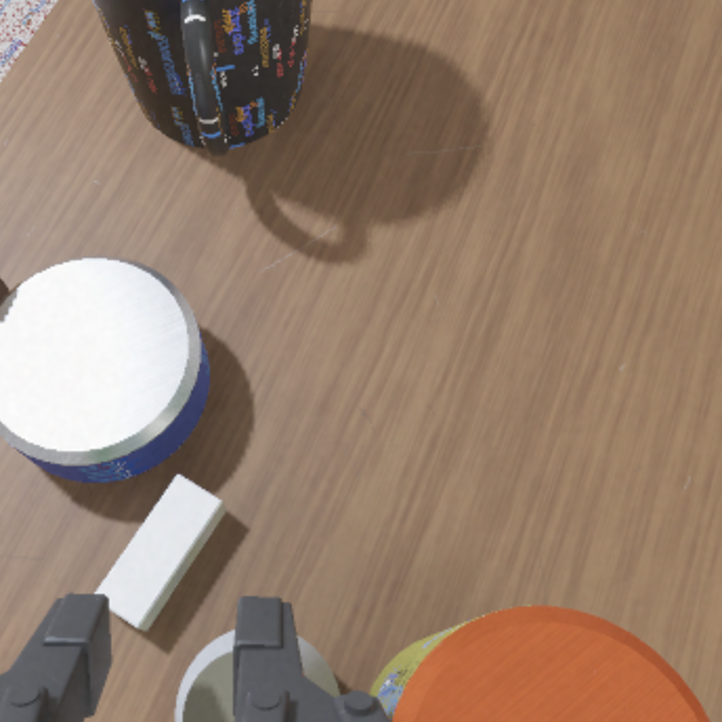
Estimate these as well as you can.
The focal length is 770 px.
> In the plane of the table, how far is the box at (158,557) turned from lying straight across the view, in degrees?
60
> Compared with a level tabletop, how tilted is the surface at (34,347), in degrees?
0
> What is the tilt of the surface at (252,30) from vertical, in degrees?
3
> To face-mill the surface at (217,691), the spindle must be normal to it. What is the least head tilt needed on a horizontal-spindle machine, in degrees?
90
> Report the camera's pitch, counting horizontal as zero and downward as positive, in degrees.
67
